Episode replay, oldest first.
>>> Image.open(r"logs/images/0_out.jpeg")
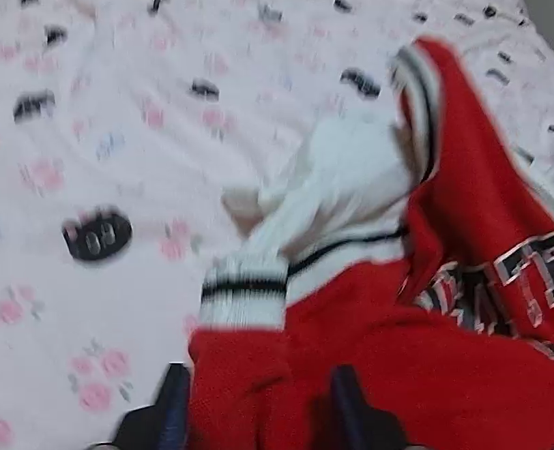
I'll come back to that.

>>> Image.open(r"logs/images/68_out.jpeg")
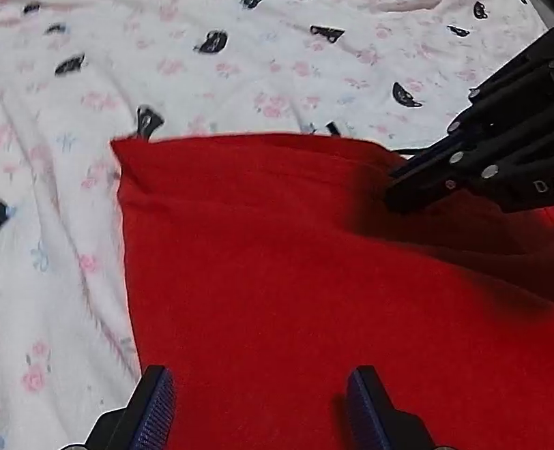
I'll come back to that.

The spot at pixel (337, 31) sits 380 mm from the camera.
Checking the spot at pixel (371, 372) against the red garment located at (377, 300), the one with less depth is the spot at pixel (371, 372).
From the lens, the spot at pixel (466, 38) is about 492 mm away.
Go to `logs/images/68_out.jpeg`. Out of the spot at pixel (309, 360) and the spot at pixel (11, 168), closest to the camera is the spot at pixel (309, 360).
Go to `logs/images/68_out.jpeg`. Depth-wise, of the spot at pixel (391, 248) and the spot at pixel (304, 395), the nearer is the spot at pixel (304, 395).
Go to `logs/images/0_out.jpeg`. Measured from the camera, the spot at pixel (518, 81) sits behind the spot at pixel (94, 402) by 343 mm.
